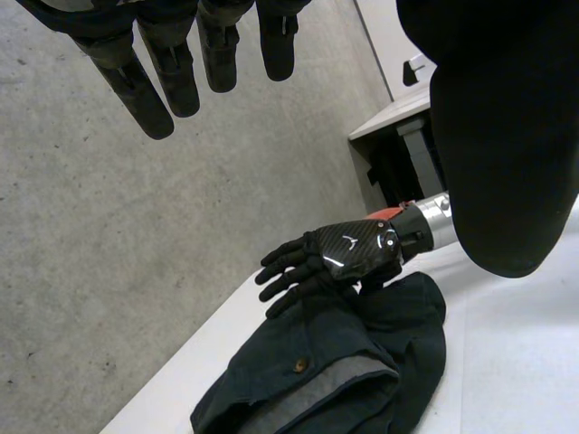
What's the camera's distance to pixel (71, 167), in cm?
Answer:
Maybe 63.0 cm.
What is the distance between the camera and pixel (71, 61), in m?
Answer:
I'd estimate 0.675 m.
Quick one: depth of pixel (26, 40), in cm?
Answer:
Pixel (26, 40) sits about 61.7 cm away.
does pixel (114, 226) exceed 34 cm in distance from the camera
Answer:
yes
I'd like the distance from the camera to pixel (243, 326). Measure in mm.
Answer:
Estimated at 682 mm.
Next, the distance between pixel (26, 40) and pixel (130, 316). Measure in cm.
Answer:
About 52.3 cm apart.
